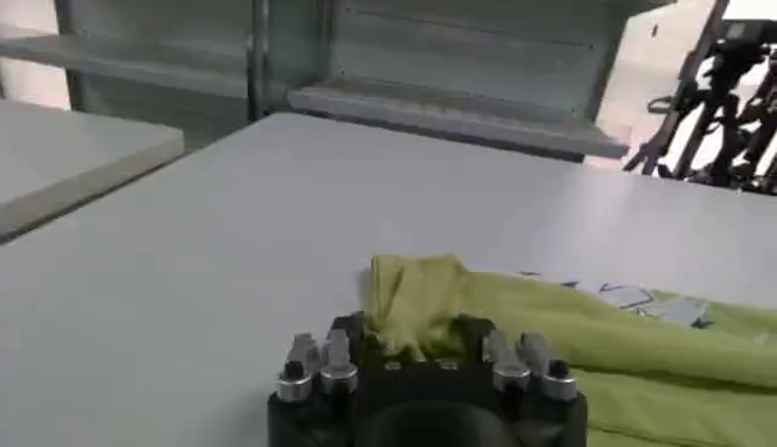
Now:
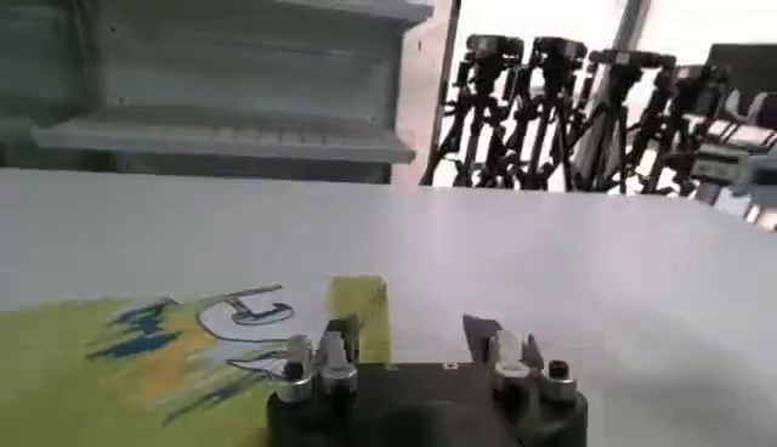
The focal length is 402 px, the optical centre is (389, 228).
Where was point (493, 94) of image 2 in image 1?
[734, 91]
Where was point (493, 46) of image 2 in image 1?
[754, 33]
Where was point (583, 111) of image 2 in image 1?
out of view
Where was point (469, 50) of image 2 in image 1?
[710, 38]
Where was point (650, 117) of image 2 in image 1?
out of view
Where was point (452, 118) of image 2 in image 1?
[662, 116]
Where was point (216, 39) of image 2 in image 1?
[433, 20]
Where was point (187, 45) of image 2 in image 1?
[406, 25]
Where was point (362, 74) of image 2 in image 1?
[570, 61]
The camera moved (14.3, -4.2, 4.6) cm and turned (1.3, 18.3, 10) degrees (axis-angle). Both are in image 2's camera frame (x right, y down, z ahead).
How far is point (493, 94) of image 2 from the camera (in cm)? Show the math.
Same point in image 1: (734, 91)
Lens distortion: small
Corrected for the turn = (734, 91) rotated by (-1.3, -18.3, -10) degrees = (532, 86)
Disparity in x = 532 - 493 = 39 px
Pixels from centre = 532 - 389 = 143 px
Depth = (focal length * move right - pixels from centre * move ahead) / disparity = (402 * 14.3 - 143 * 4.6) / 39 = (5748.6 - 657.8) / 39 = 5090.8 / 39 = 130.5 cm
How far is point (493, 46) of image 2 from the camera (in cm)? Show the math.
Same point in image 1: (754, 33)
Lens distortion: small
Corrected for the turn = (754, 33) rotated by (-1.3, -18.3, -10) degrees = (537, 39)
Disparity in x = 537 - 493 = 44 px
Pixels from centre = 537 - 389 = 148 px
Depth = (focal length * move right - pixels from centre * move ahead) / disparity = (402 * 14.3 - 148 * 4.6) / 44 = (5748.6 - 680.8) / 44 = 5067.8 / 44 = 115.2 cm
